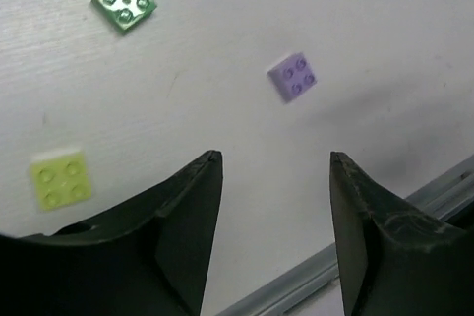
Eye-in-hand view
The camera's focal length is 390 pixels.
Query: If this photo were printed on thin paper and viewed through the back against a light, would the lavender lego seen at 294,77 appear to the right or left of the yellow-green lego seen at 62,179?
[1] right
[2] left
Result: 2
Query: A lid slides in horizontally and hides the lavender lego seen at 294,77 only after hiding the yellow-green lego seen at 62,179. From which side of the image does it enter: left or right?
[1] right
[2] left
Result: 2
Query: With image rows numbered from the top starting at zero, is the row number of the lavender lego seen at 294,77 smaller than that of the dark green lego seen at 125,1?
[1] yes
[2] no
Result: 2
